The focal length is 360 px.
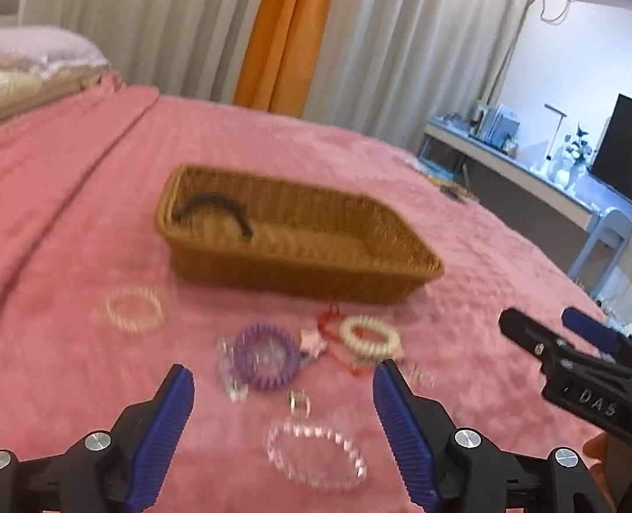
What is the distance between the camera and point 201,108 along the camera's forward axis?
114.8 centimetres

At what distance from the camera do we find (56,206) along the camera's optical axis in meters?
0.321

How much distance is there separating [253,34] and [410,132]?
119.3 cm

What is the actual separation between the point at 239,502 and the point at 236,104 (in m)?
2.056

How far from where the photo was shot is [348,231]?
0.486 meters

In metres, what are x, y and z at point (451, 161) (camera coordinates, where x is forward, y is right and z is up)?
(2.446, 0.995, 0.701)

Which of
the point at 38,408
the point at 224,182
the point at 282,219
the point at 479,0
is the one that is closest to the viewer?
the point at 38,408

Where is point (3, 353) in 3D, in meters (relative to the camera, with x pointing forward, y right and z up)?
(0.166, -0.208, -0.062)

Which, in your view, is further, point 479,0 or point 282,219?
point 479,0

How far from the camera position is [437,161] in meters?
2.424

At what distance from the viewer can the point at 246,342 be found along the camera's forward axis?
251 millimetres

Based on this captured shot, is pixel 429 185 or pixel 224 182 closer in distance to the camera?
pixel 224 182

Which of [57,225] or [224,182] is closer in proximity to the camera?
[57,225]

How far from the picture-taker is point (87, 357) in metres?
0.199

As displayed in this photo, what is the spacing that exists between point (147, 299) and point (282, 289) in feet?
0.408

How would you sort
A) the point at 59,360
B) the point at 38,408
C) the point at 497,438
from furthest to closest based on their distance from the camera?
the point at 497,438
the point at 59,360
the point at 38,408

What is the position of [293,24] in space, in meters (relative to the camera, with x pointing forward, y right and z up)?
(1.741, -0.097, 1.324)

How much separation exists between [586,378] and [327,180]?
0.646 m

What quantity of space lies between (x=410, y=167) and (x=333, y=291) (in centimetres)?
101.5

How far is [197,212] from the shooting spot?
16.28 inches

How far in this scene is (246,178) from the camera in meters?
0.431

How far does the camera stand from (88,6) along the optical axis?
4.326 feet

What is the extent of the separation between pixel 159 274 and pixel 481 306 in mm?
398
